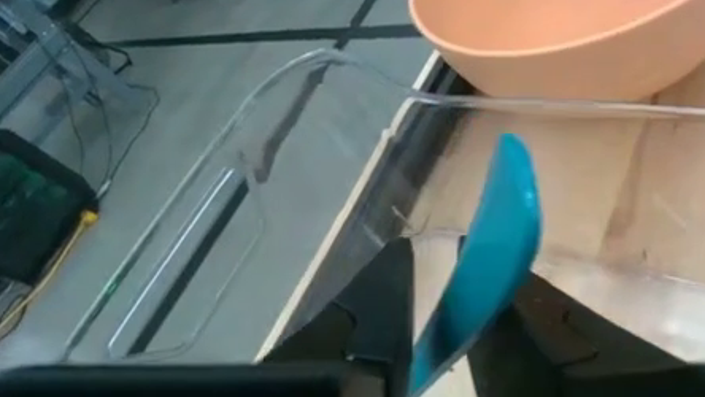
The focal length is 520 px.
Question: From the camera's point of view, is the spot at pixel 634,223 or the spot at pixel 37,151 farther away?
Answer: The spot at pixel 37,151

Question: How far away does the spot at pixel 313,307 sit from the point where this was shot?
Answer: About 0.243 metres

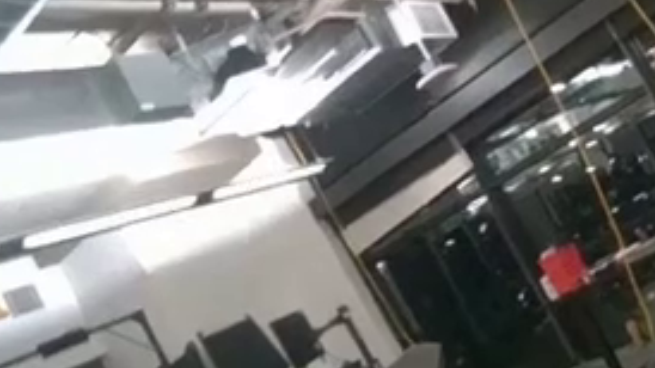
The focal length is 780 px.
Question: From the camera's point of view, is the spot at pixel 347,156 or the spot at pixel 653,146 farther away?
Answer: The spot at pixel 347,156

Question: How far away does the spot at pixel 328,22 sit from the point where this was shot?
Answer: About 4.655 metres

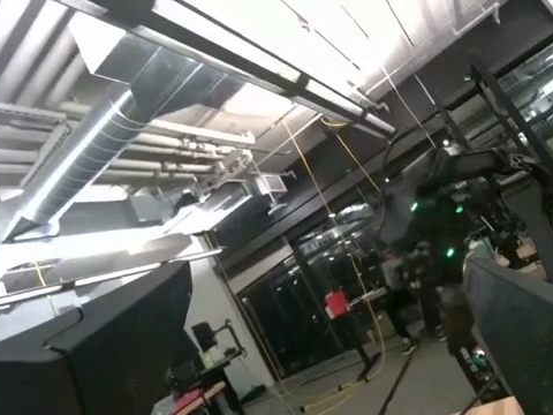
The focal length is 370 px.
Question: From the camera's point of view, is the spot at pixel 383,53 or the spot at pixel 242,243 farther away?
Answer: The spot at pixel 242,243

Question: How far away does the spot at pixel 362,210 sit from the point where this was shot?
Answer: About 4.764 metres

